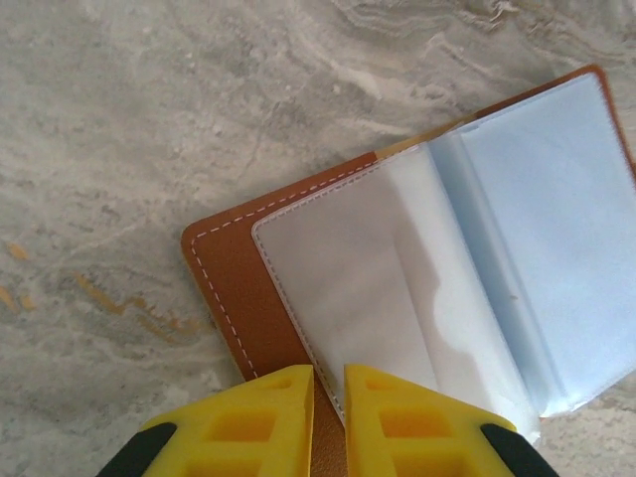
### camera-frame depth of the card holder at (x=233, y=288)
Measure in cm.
9.4

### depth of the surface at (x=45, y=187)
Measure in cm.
8.3

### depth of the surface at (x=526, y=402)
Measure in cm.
11.5

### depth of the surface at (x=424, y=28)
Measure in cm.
12.8

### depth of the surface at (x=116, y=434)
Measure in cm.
8.5

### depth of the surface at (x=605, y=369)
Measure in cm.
12.5

